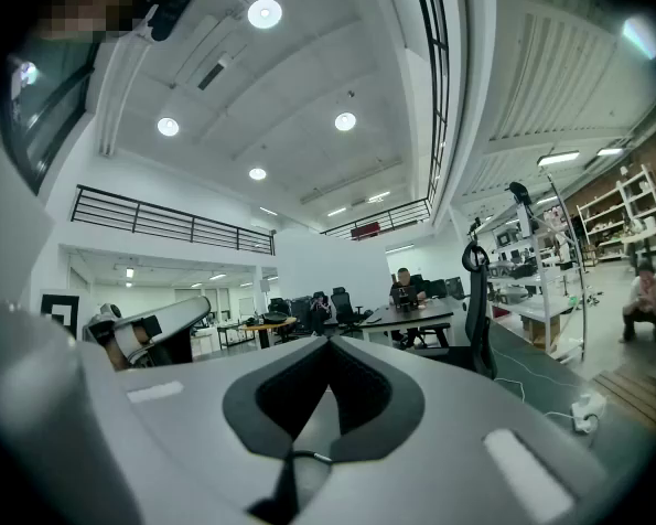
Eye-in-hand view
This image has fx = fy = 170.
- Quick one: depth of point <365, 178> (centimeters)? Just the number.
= 651.2
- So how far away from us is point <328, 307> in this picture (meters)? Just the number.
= 4.373
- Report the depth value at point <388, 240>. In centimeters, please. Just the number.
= 537.3
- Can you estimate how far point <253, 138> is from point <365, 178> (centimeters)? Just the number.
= 457.6
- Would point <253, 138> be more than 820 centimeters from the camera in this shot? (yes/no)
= No
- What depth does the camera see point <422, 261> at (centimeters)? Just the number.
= 561.5
